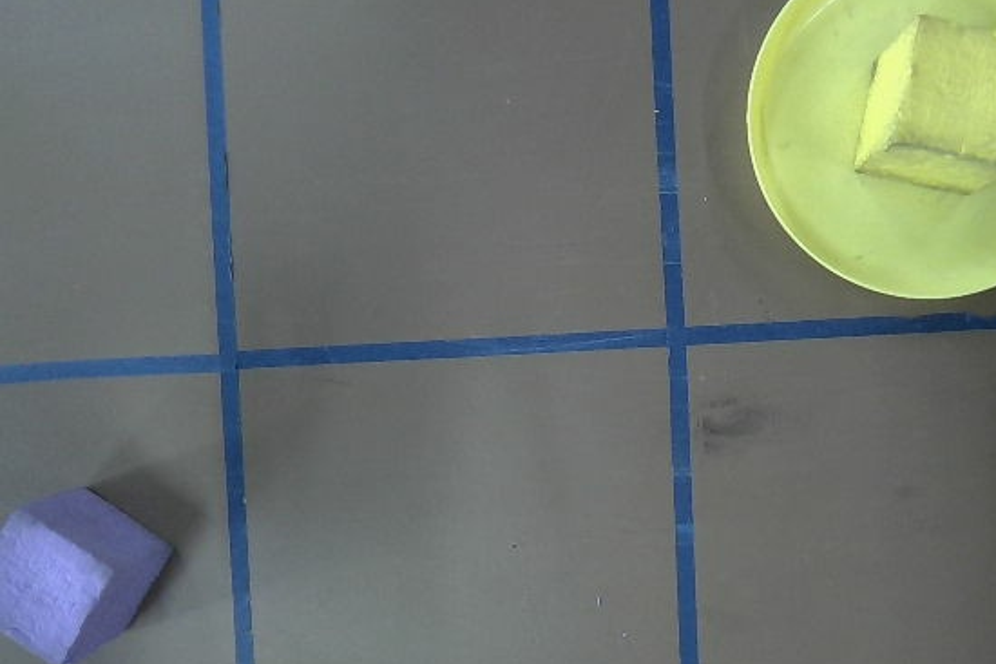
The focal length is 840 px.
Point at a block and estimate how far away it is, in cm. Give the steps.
Position in the image: (78, 561)
Endpoints: (21, 643), (110, 505)
Apparent size = √((110 − 21)² + (643 − 505)²) = 164 px
Actual size ≈ 7.9 cm
Distance from the camera = focal length × actual size ÷ apparent size = 840 × 7.9 ÷ 164 = 40.5 cm
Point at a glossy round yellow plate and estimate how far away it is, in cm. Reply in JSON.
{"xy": [895, 236], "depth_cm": 43.4}
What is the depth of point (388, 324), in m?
0.449
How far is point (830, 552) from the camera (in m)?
0.447
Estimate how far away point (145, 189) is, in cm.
45.0
